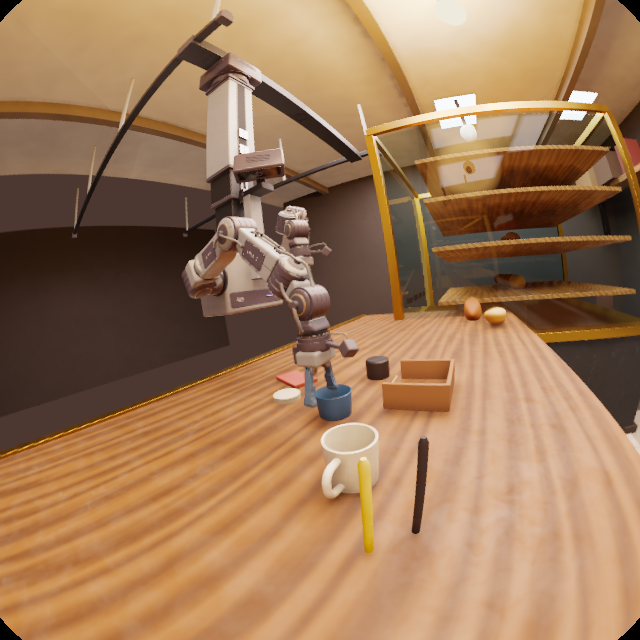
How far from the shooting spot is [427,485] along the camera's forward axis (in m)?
0.283

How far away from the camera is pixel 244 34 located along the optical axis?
1.057 m

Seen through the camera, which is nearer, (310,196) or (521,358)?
(521,358)

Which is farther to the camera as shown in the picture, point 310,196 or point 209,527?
point 310,196

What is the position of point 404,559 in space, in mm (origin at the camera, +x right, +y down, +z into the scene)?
(85, 241, 177)

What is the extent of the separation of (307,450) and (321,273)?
4.941 m

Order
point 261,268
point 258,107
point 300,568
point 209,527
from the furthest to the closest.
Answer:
1. point 258,107
2. point 261,268
3. point 209,527
4. point 300,568

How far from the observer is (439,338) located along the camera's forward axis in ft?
3.479

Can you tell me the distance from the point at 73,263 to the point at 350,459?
243.99 inches

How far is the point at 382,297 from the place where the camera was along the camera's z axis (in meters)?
4.660

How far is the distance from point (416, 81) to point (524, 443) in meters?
3.040

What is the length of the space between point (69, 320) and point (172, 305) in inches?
103.61

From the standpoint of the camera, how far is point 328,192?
4.816 metres

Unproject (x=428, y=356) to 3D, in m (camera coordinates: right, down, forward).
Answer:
(0.371, 0.125, 0.844)

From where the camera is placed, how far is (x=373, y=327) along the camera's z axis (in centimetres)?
157.7

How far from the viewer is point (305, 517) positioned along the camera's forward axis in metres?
0.262

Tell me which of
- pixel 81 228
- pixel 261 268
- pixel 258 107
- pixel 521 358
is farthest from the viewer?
pixel 81 228

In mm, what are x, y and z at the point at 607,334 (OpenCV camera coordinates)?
(1812, 91, 942)

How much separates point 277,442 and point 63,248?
6117 mm

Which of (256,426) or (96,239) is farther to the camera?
(96,239)

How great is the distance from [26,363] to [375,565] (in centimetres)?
610.5

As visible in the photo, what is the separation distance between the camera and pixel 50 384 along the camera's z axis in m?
3.067

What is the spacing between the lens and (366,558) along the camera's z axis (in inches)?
7.43
